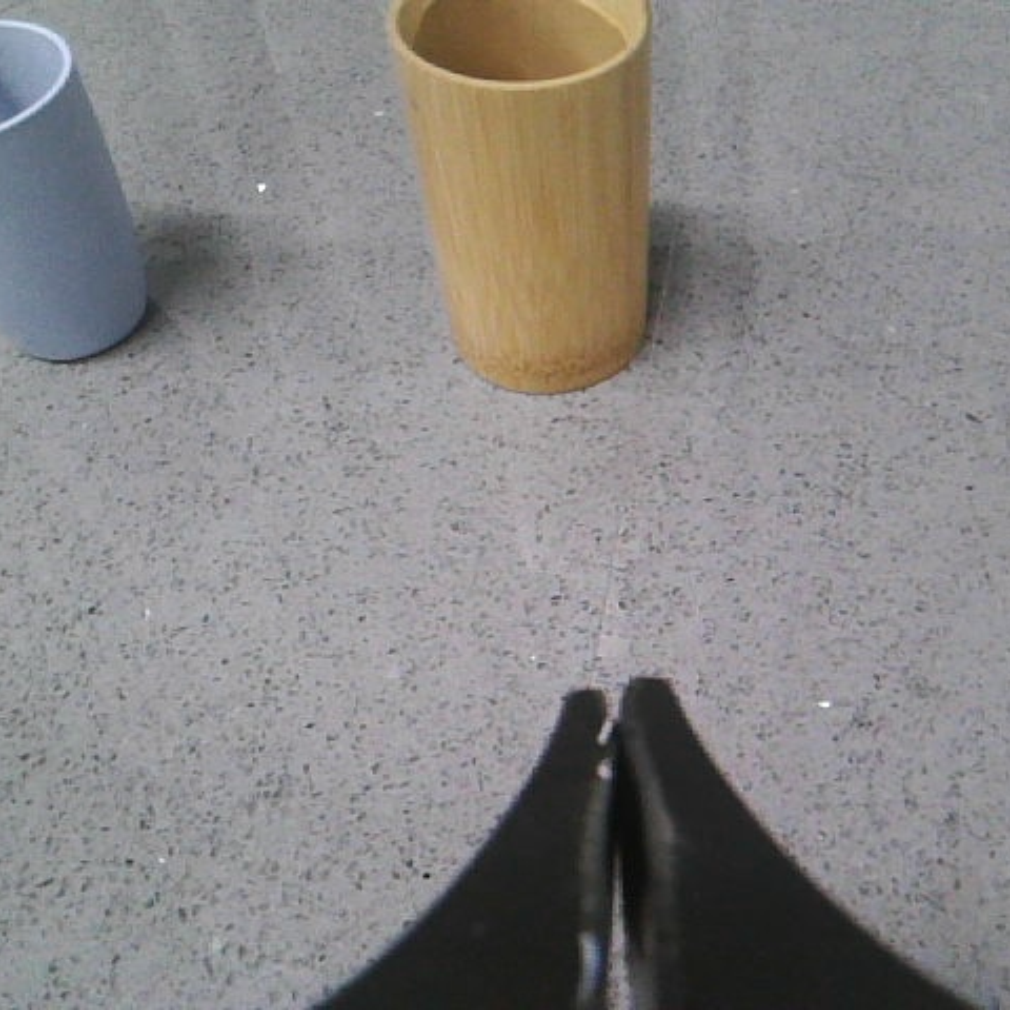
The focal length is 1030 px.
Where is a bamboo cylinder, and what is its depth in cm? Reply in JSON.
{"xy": [527, 93], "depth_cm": 29.7}
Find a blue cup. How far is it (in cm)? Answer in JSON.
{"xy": [41, 240], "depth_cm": 35.7}
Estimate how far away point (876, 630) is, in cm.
33.1
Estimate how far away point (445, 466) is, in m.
0.37
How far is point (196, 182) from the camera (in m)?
0.48
